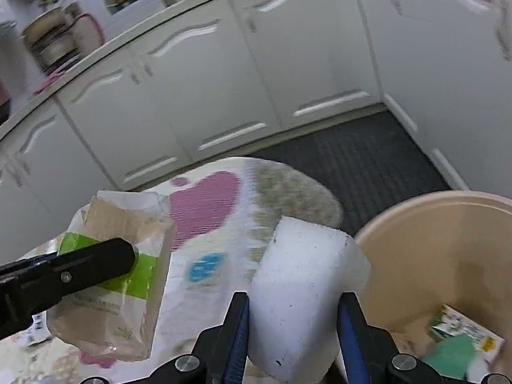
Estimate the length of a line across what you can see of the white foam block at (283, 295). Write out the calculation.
Physical size ≈ 3.3 cm
Opposite edges: (252, 282), (336, 317)
Apparent size = sqrt((336 - 252)^2 + (317 - 282)^2) = 91 px
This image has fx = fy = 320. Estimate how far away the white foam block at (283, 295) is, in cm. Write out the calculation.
Depth = focal length * physical size / apparent size = 320 * 3.3 / 91 = 11.6 cm
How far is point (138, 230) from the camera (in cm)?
15.4
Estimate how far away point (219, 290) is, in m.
0.26
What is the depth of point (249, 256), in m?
0.28
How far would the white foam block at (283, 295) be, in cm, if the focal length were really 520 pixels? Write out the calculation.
Depth = focal length * physical size / apparent size = 520 * 3.3 / 91 = 18.9 cm
